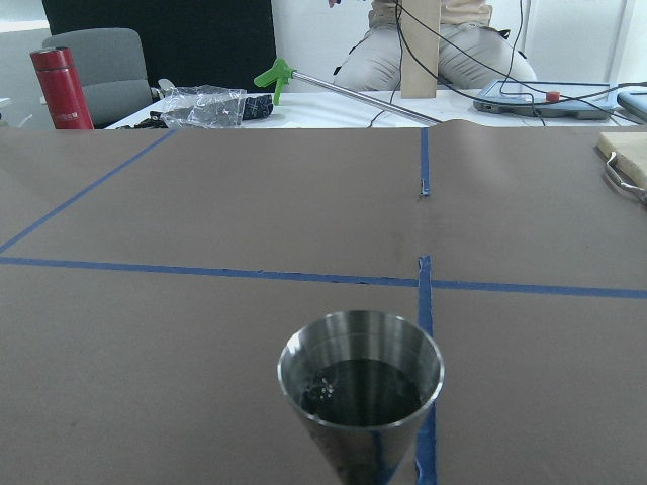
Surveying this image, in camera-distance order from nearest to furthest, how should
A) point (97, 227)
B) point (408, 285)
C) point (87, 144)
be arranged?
point (408, 285), point (97, 227), point (87, 144)

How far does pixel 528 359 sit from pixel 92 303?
0.318 meters

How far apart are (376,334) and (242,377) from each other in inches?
6.36

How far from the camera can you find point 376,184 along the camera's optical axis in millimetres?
533

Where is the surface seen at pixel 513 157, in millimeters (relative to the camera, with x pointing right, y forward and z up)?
(233, 579, 109)

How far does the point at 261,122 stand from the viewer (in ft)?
3.751

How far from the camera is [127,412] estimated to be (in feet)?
0.895

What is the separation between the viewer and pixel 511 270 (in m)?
0.372

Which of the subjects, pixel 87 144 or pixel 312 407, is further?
pixel 87 144

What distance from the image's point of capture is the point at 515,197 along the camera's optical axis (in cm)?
48.3

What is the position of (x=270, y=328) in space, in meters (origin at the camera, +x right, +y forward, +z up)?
(-0.037, 0.329, -0.059)

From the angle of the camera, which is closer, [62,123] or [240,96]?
[62,123]

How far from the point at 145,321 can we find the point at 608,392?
0.994 ft

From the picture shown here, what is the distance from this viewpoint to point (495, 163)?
564 millimetres

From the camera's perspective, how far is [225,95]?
1017mm

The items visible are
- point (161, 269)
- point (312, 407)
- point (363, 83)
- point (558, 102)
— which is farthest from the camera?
point (363, 83)

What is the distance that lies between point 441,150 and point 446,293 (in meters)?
0.317

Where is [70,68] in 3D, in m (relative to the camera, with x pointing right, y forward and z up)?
(-0.447, 0.826, 0.313)

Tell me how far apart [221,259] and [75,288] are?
12.1 cm

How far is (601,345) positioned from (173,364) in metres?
0.273

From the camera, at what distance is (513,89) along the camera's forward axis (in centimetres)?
115.0

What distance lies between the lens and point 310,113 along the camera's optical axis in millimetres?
1196

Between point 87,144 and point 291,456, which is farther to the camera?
point 87,144
